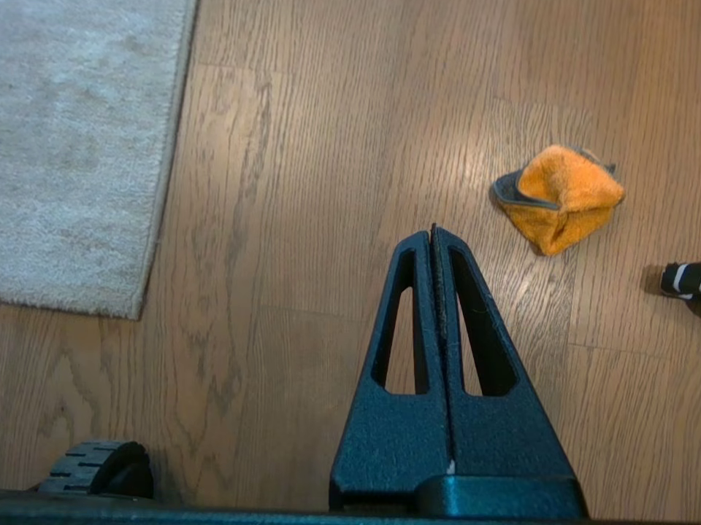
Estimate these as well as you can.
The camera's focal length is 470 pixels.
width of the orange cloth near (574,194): 11.6 cm
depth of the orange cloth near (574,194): 51.4 cm
